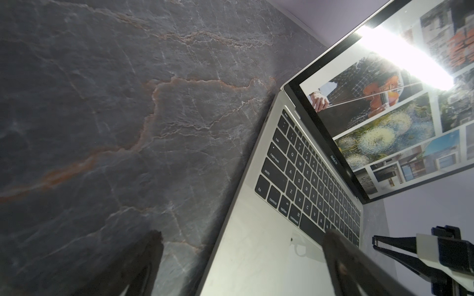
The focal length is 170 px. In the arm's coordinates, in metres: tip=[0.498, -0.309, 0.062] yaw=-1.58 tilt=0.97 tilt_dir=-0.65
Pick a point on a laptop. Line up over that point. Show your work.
Laptop: at (302, 194)
Spot straight below the gripper: (204, 229)
Gap right in the picture ≈ 0.128 m
Gap up in the picture ≈ 0.021 m
Picture right, in the arm's axes = (cos(yaw), sin(yaw)) = (cos(-1.58), sin(-1.58)) = (-0.009, -1.000)
Picture up, in the arm's axes = (-sin(yaw), cos(yaw)) = (1.000, -0.009)
Move = gap right × picture right + gap up × picture up = 0.128 × (-0.009, -1.000) + 0.021 × (1.000, -0.009) = (0.020, -0.128) m
Target = tip + move = (0.498, -0.309) + (0.020, -0.128) = (0.518, -0.437) m
Distance to move = √(0.020² + (-0.128)²) = 0.130 m
Lined up already (within 0.02 m)? 0.130 ≥ 0.02, so no
